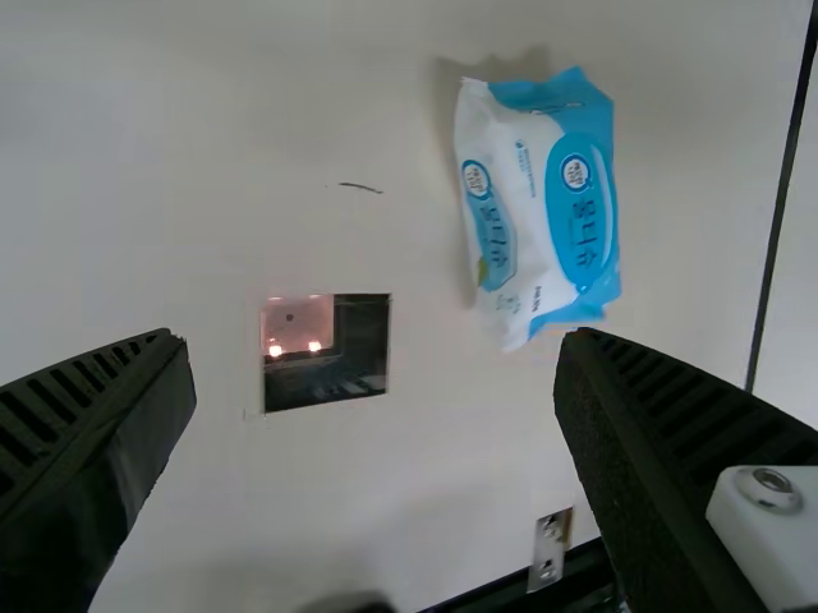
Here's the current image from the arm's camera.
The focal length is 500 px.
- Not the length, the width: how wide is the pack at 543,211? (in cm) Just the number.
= 8.0
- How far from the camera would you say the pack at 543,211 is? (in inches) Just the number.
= 9.6
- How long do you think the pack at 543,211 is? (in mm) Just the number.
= 130
